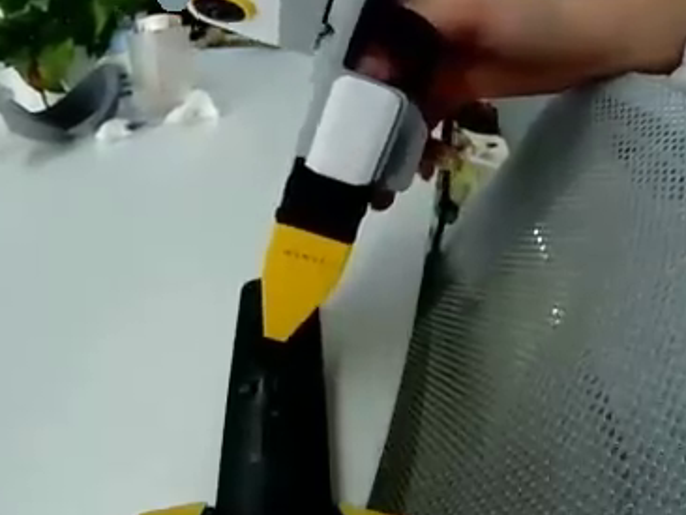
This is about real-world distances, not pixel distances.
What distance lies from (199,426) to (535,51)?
0.681 ft

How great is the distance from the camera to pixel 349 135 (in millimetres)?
114

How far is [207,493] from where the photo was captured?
0.377 feet

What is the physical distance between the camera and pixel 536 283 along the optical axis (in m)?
0.16

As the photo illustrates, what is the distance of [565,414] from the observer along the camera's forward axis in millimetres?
113

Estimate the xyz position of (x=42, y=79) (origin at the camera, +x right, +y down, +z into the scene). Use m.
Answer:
(-0.393, -0.267, 0.388)

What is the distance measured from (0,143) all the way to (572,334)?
29.23 inches

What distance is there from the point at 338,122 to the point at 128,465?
14.1cm

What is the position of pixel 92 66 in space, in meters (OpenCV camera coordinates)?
(-0.338, -0.290, 0.436)

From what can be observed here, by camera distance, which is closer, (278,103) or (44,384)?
(44,384)

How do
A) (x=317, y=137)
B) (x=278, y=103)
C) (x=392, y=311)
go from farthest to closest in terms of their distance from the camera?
(x=278, y=103) > (x=392, y=311) > (x=317, y=137)

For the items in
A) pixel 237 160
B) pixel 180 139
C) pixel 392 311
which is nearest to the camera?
pixel 392 311

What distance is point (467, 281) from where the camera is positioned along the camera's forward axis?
20.2 centimetres

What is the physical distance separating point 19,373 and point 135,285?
0.271 feet

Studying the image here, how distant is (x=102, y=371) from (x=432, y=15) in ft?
0.67

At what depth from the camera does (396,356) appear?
0.18m

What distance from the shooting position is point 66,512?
0.311 ft

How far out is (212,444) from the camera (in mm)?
131

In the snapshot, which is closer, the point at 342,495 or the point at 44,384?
the point at 342,495

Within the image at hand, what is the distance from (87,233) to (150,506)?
20.8 cm

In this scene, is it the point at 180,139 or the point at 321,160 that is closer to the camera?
the point at 321,160

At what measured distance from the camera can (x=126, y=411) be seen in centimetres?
13.6

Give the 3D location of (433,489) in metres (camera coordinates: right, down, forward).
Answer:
(0.041, 0.092, 0.139)
